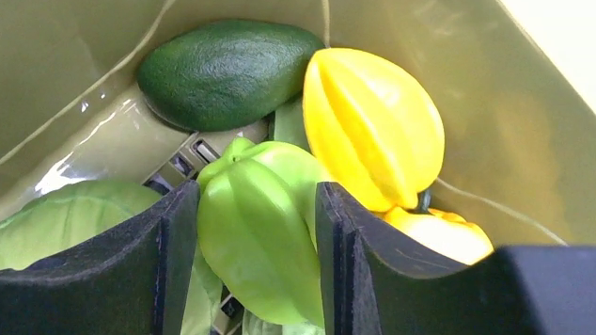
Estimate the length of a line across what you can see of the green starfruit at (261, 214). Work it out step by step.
Physical span ≈ 6.4 cm
Endpoints: (257, 317), (264, 142)
Span in the image = √((264 - 257)² + (317 - 142)²) = 175 px
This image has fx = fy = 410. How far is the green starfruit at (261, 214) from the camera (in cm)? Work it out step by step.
Depth = focal length × physical span / span in the image = 410 × 6.4 / 175 = 15.0 cm
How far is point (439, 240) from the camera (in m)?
0.211
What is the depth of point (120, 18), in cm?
16.4
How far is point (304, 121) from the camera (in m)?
0.204
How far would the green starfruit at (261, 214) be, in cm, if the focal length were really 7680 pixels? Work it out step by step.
Depth = focal length × physical span / span in the image = 7680 × 6.4 / 175 = 280.9 cm
